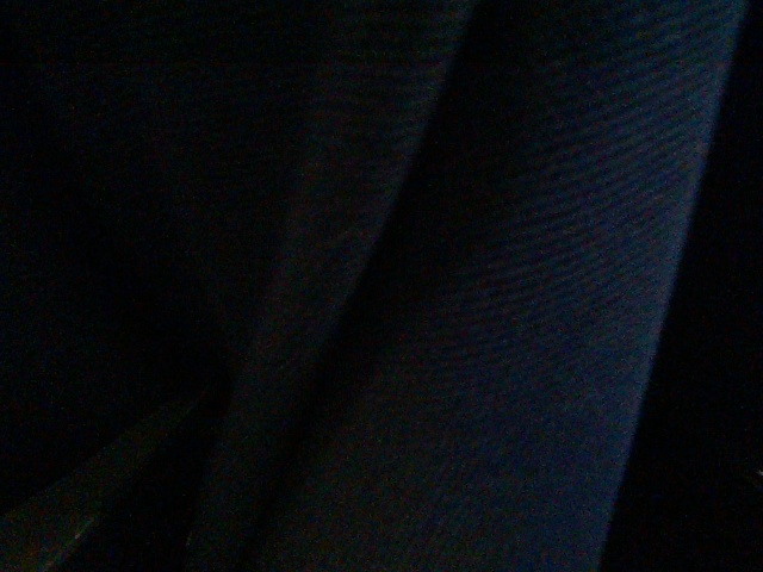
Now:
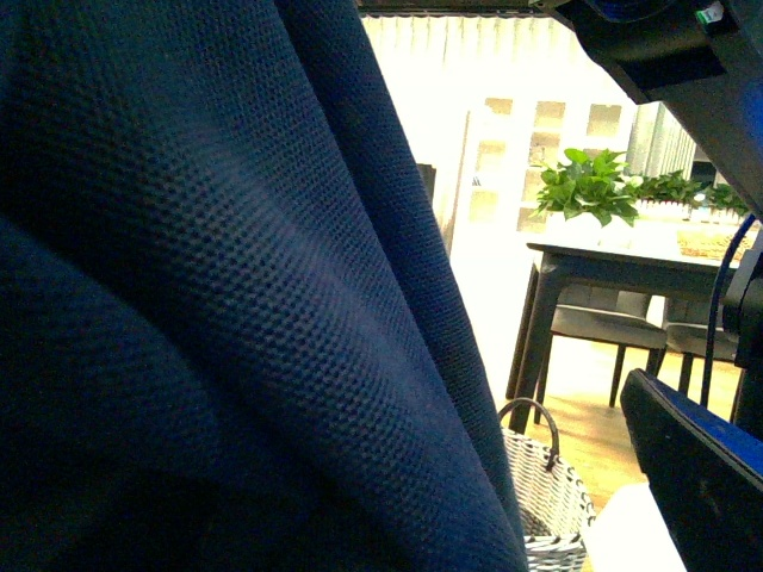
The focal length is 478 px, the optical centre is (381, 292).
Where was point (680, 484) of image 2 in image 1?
on the gripper
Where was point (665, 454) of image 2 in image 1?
on the gripper
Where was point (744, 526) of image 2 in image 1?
on the gripper
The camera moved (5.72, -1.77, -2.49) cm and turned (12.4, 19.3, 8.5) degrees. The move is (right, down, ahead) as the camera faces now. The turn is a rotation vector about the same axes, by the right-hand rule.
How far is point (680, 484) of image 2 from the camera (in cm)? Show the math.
In image 1: it moves with the camera, so can't triangulate
Depth ≈ 8.3 cm
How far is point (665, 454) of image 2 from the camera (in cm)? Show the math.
In image 1: it moves with the camera, so can't triangulate
Depth ≈ 8.6 cm
